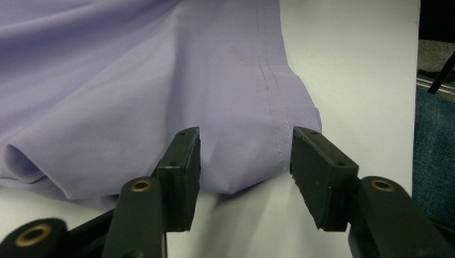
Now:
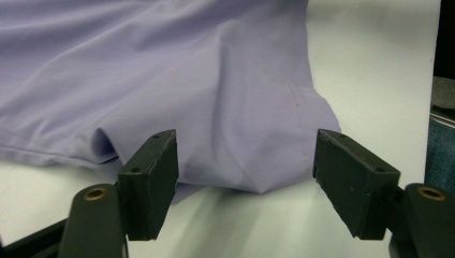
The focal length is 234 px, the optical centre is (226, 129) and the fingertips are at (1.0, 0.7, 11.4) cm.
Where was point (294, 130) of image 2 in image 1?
[264, 117]
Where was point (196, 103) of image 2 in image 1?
[147, 98]
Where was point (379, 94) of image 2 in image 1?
[361, 65]
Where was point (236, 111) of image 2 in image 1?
[199, 100]
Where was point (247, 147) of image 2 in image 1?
[213, 142]
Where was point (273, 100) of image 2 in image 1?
[240, 84]
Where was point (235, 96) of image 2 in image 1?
[198, 82]
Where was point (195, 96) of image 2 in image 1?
[145, 89]
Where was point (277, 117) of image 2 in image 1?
[245, 103]
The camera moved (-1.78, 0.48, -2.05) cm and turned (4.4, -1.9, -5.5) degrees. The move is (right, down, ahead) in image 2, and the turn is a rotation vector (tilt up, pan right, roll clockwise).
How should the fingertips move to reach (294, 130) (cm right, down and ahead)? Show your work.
In image 1: (264, 117)
Lens distortion: small
With the camera's turn undone = (264, 117) rotated by (-4.4, 1.9, 5.5) degrees = (272, 139)
Parallax in x = 272 - 294 = -22 px
Pixels from centre = 272 - 226 = 46 px
Depth = (focal length * move right - pixels from centre * move ahead) / parallax = (234 * (-1.78) - 46 * (-2.05)) / (-22) = (-416.52 - (-94.3)) / (-22) = -322.22 / (-22) = 14.6 cm
Right of the camera = (x - centre x) * depth / focal length = (294 - 226) * 14.6 / 234 = 4.2 cm
Down from the camera = (y - centre y) * depth / focal length = (130 - 129) * 14.6 / 234 = 0.1 cm
Offset = (right, down, depth) - fingertips = (4.2, 0.1, 14.6) - (1.0, 0.7, 11.4) = (3.2, -0.6, 3.2) cm
Is that point where the fingertips would close? no
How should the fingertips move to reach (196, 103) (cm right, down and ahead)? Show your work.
In image 1: (147, 98)
Lens distortion: small
With the camera's turn undone = (147, 98) rotated by (-4.4, 1.9, 5.5) degrees = (159, 109)
Parallax in x = 159 - 196 = -37 px
Pixels from centre = 159 - 226 = -67 px
Depth = (focal length * move right - pixels from centre * move ahead) / parallax = (234 * (-1.78) - (-67) * (-2.05)) / (-37) = (-416.52 - 137.35) / (-37) = -553.87 / (-37) = 15.0 cm
Right of the camera = (x - centre x) * depth / focal length = (196 - 226) * 15.0 / 234 = -1.9 cm
Down from the camera = (y - centre y) * depth / focal length = (103 - 129) * 15.0 / 234 = -1.7 cm
Offset = (right, down, depth) - fingertips = (-1.9, -1.7, 15.0) - (1.0, 0.7, 11.4) = (-2.9, -2.4, 3.6) cm
Is that point where the fingertips would close? no
